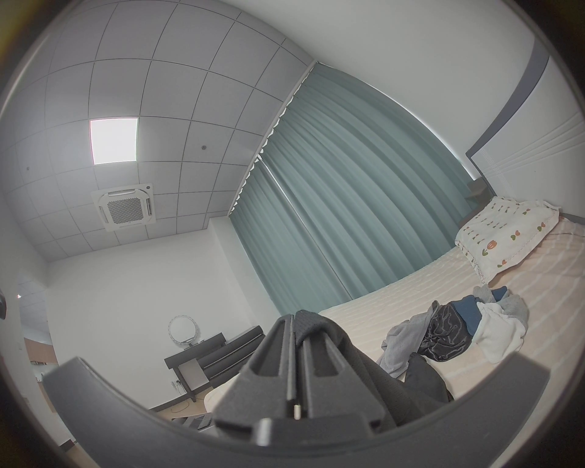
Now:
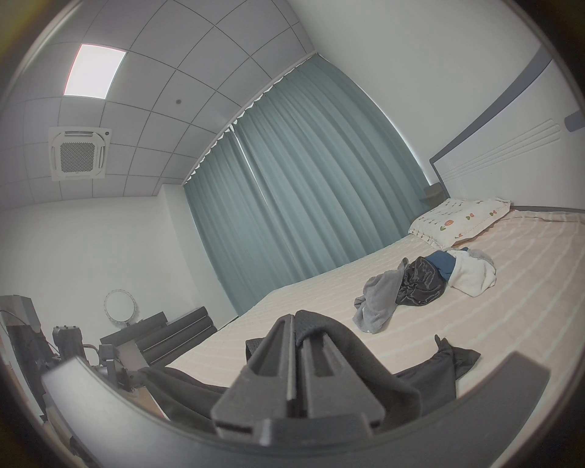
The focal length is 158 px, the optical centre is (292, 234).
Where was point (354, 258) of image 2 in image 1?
[400, 275]
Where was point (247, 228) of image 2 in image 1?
[292, 251]
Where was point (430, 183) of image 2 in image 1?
[473, 177]
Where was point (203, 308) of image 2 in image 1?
[258, 327]
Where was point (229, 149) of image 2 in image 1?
[262, 177]
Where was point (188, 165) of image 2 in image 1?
[229, 198]
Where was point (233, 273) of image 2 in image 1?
[284, 293]
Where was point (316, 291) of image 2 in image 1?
[356, 318]
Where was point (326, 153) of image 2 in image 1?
[354, 166]
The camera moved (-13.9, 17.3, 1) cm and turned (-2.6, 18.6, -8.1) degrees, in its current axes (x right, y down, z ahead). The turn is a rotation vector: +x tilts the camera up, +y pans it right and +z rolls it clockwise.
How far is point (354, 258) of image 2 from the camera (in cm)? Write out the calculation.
In image 1: (400, 275)
Lens distortion: too large to triangulate
Estimated depth ≈ 160.7 cm
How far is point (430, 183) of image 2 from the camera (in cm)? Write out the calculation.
In image 1: (473, 177)
Lens distortion: too large to triangulate
Estimated depth ≈ 117.2 cm
